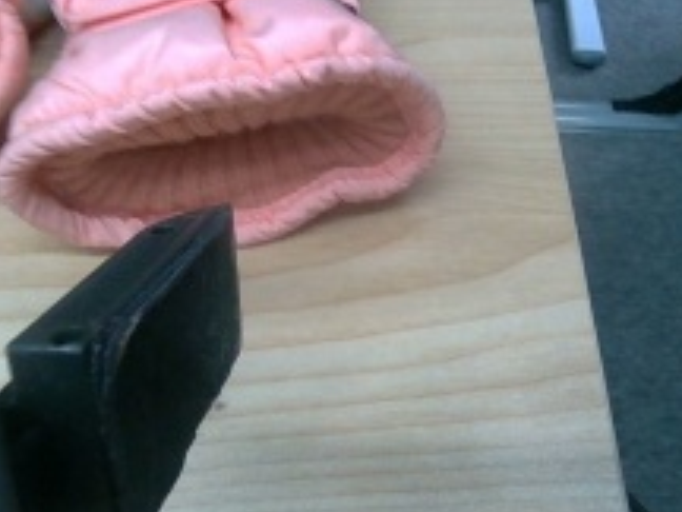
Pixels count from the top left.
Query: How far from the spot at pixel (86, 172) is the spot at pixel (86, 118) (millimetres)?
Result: Estimated: 19 mm.
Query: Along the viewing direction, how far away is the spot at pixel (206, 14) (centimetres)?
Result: Looks like 16.2 cm.
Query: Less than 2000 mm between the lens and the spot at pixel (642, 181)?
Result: Yes.
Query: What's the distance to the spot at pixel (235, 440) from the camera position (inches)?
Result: About 5.6 in.
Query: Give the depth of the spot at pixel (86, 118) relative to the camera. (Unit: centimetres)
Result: Around 14.8 cm.
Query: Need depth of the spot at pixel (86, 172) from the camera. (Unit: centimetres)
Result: Its depth is about 16.3 cm.
